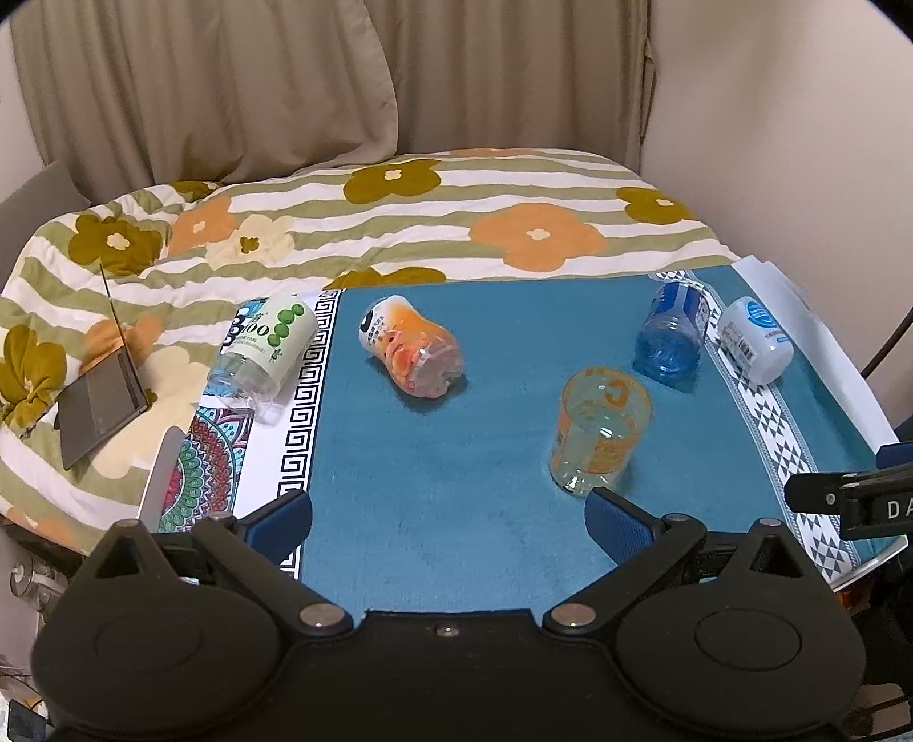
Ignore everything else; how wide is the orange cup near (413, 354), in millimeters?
Approx. 54 millimeters.
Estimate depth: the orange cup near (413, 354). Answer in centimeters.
Approx. 32.4 centimeters.
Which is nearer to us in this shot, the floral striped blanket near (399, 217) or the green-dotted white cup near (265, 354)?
The green-dotted white cup.
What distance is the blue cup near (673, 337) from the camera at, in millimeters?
Approx. 330 millimeters.
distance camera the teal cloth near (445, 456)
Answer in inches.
Approx. 12.9 inches.
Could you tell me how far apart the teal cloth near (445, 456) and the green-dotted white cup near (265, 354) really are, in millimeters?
Approx. 172 millimeters.
